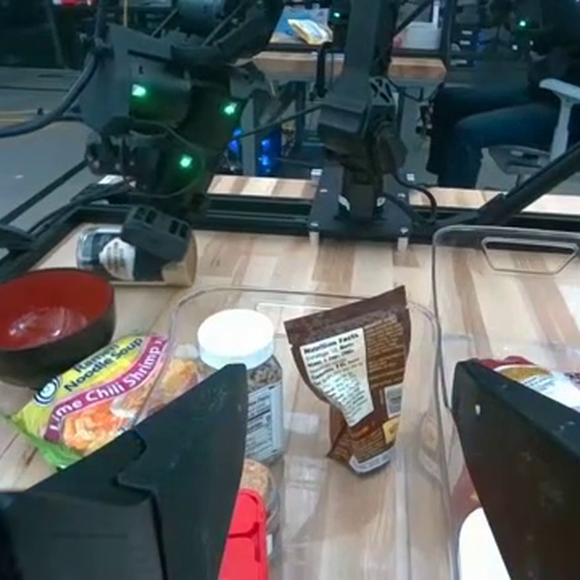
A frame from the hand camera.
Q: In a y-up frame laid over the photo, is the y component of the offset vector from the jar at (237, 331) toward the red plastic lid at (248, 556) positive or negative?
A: negative
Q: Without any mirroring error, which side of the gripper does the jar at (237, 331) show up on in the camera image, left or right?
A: left
